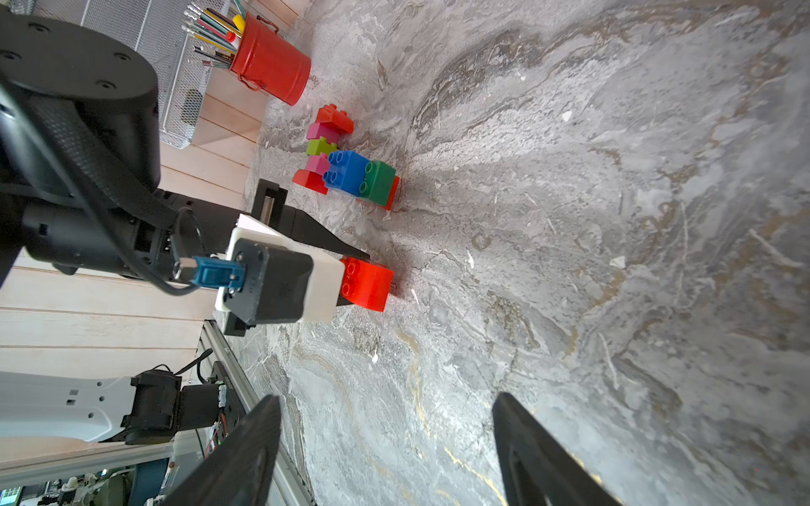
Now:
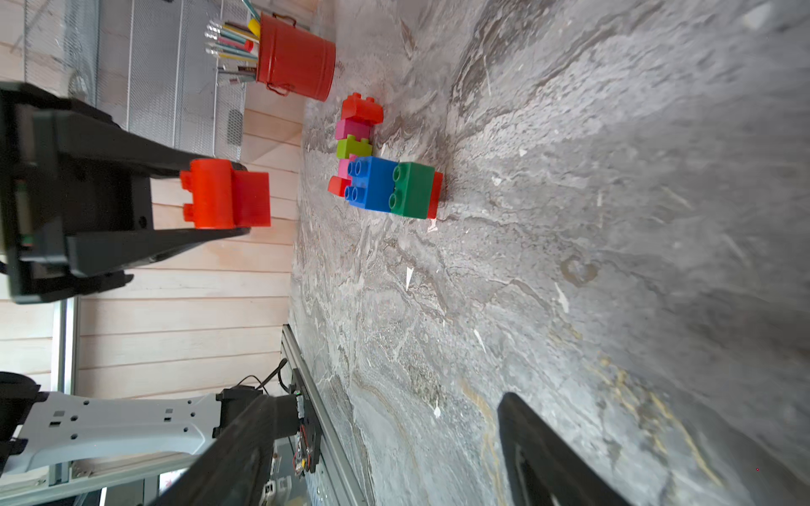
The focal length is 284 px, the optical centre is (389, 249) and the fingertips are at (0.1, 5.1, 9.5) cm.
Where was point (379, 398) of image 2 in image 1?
[321, 362]
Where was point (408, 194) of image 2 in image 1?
[375, 185]
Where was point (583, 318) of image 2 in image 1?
[481, 270]
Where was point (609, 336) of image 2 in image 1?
[494, 278]
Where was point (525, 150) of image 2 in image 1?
[457, 167]
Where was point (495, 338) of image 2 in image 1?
[426, 292]
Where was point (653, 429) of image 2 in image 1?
[510, 327]
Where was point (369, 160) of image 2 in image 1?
[349, 153]
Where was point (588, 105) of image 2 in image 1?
[494, 144]
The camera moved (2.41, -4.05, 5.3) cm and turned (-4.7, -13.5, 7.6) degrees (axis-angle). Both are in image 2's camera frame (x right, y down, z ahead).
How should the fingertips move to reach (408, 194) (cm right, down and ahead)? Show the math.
Same point in image 1: (375, 185)
Lens distortion: small
With the camera's turn undone = (375, 185) rotated by (4.7, 13.5, -7.6) degrees = (432, 157)
Disparity in y = 157 - 194 = -37 px
Pixels from centre = 157 - 249 = -92 px
Depth = (focal length × move down - pixels from centre × move ahead) / disparity = (284 × (-4.05) - (-92) × 5.3) / (-37) = (-1150.2 - (-487.6)) / (-37) = -662.6 / (-37) = 17.9 cm
Right of the camera ≈ 1.2 cm
Down from the camera ≈ -3.2 cm
From the fingertips = (right, down, depth) - fingertips = (1.2, -3.2, 17.9) - (0.1, 5.1, 9.5) = (1.1, -8.3, 8.4) cm
Between the fingers? no
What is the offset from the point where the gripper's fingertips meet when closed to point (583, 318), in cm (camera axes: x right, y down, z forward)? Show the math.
Same point in image 1: (481, 270)
Lens distortion: small
With the camera's turn undone = (481, 270) rotated by (4.7, 13.5, -7.6) degrees = (563, 229)
Disparity in y = 229 - 318 = -89 px
Pixels from centre = 229 - 249 = -20 px
Depth = (focal length × move down - pixels from centre × move ahead) / disparity = (284 × (-4.05) - (-20) × 5.3) / (-89) = (-1150.2 - (-106)) / (-89) = -1044.2 / (-89) = 11.7 cm
Right of the camera = (x - centre x) × depth / focal length = (583 - 389) × 11.7 / 284 = 8.0 cm
Down from the camera = (y - centre y) × depth / focal length = (318 - 249) × 11.7 / 284 = 2.8 cm
From the fingertips = (right, down, depth) - fingertips = (8.0, 2.8, 11.7) - (0.1, 5.1, 9.5) = (7.9, -2.3, 2.2) cm
Between the fingers? no
